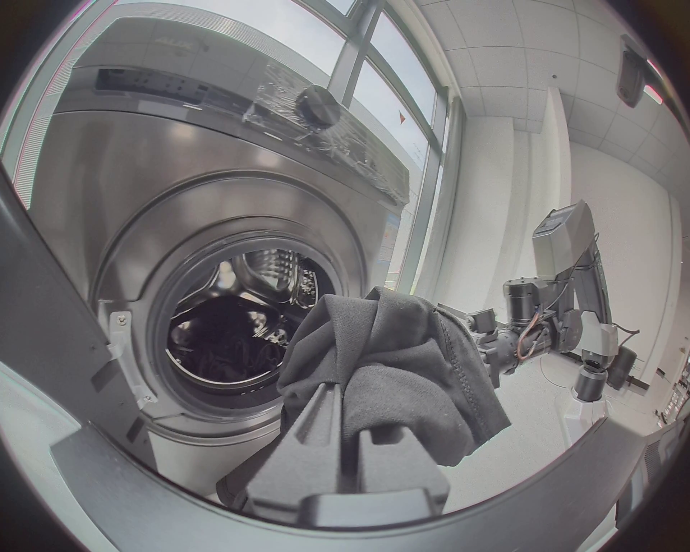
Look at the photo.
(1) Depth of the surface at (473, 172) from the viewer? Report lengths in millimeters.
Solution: 1867 mm
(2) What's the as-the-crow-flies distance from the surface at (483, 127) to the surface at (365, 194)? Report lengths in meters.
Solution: 2.963 m
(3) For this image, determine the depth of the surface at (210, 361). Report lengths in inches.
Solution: 14.1 in
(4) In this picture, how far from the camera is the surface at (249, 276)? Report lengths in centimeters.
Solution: 49.1 cm
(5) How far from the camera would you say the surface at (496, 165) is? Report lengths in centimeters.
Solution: 169.8 cm
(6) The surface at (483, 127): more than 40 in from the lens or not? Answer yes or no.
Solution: Yes
